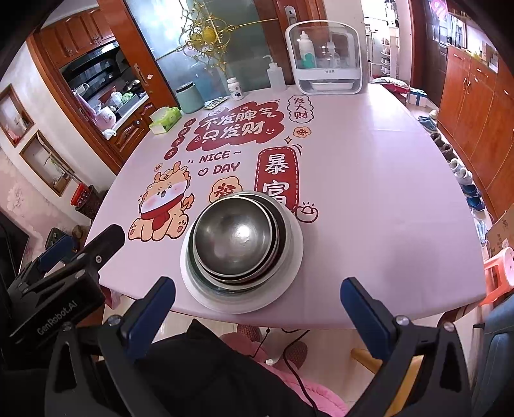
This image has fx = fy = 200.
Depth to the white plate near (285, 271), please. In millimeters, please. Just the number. 293
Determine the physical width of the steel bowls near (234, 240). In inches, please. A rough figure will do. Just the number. 5
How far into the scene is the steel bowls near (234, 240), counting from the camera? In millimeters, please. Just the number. 265
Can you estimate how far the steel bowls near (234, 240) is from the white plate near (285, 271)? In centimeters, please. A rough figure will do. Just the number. 9
